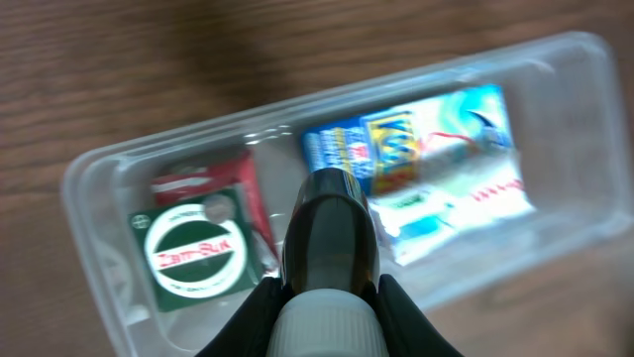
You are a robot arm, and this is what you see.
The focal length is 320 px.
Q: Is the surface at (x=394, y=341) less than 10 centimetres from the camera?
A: yes
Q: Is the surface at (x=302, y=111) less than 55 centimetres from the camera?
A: yes
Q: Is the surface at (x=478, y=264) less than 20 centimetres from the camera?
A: no
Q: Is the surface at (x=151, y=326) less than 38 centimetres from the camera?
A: yes
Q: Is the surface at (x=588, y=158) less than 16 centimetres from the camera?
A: no
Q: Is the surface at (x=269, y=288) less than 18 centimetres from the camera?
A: yes
